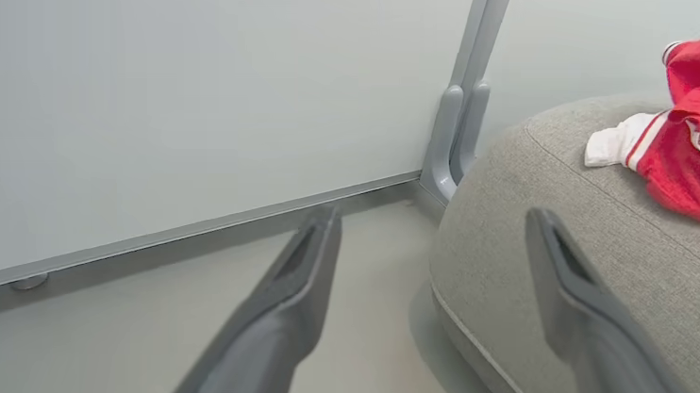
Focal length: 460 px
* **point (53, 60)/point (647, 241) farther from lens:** Point (53, 60)
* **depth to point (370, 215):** 807 mm
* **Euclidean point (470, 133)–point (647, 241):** 491 mm
